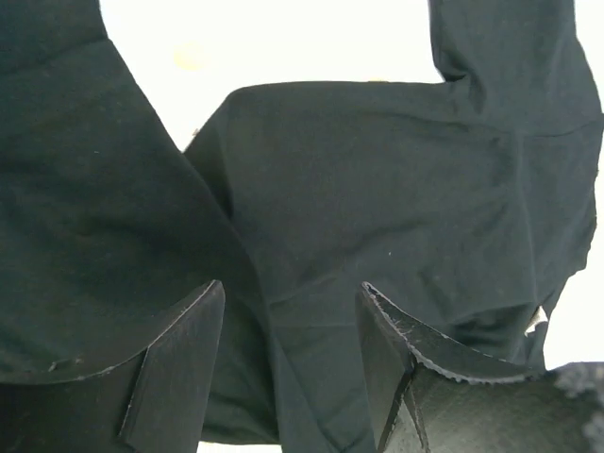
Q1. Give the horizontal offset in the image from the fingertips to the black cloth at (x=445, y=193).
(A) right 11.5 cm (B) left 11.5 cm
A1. (A)

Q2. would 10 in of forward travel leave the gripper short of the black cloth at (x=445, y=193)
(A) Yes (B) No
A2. (B)

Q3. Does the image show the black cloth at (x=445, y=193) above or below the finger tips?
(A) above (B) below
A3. (A)

